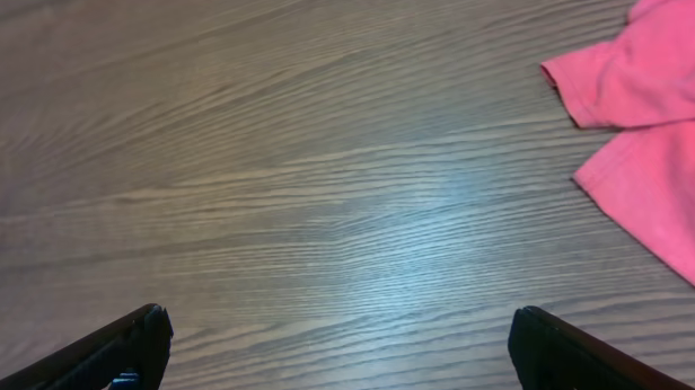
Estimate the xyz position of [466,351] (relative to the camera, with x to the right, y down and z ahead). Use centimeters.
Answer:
(9.7, 12.7, 30.0)

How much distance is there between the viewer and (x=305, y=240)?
363mm

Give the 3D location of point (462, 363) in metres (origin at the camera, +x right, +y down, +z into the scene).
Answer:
(0.093, 0.136, 0.298)

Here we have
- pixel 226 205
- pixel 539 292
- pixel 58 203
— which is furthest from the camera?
pixel 58 203

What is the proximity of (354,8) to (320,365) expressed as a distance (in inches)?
15.41

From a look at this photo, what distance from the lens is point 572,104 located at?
0.331 meters

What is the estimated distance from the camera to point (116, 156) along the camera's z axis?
460 millimetres

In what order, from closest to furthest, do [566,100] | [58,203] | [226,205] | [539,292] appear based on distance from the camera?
[539,292] → [566,100] → [226,205] → [58,203]

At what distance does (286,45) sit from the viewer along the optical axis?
0.443 meters

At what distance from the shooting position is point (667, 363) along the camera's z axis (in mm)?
266

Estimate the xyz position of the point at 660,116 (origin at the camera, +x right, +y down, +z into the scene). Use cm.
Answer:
(25.4, -6.4, 29.9)

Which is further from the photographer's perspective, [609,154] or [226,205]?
[226,205]

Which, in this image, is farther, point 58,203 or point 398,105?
point 58,203

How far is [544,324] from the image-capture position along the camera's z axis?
0.269 feet

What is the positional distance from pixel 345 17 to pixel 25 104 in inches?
19.88

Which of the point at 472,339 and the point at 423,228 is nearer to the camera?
the point at 472,339

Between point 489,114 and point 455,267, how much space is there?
151 mm

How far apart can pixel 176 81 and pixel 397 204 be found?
0.338m

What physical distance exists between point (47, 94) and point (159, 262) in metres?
0.359

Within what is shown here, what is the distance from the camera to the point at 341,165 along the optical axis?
1.235 ft

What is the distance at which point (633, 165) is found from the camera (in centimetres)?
30.6

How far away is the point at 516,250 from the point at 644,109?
0.157m

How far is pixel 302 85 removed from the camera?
0.419m
